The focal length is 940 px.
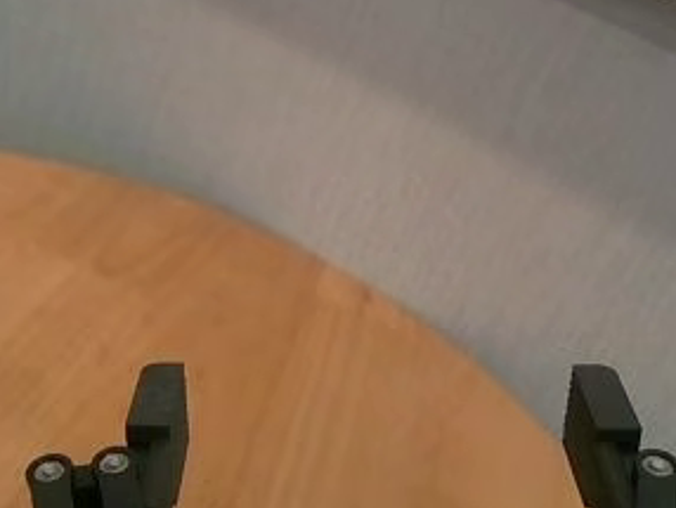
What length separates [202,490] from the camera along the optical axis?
401 mm

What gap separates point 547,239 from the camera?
529 mm

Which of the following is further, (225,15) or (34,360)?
(225,15)

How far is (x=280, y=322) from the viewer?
52.0cm

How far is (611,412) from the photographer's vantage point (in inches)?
6.36

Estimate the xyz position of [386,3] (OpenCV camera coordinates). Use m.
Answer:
(0.027, -0.142, 0.517)

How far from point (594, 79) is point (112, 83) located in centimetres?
31.5

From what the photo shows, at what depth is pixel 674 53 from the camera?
46.5 centimetres

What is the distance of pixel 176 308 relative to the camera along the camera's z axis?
49.9cm

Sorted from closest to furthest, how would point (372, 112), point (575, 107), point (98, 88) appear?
point (575, 107)
point (372, 112)
point (98, 88)

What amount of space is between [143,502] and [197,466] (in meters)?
0.279

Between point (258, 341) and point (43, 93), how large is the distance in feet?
0.887

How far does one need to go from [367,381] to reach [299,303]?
0.066m

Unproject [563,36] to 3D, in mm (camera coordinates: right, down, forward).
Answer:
(119, -115, 484)

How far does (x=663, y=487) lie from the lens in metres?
0.146

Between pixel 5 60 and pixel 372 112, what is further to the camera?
pixel 5 60

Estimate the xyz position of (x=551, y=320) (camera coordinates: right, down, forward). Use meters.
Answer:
(0.122, 0.037, 0.546)

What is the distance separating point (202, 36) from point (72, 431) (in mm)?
273

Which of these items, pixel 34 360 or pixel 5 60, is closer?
pixel 34 360

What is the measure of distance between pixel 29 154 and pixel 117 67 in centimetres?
10.9

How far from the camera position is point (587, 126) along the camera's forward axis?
1.629ft

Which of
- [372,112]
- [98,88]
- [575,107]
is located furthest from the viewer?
[98,88]

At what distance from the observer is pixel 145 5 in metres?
0.583
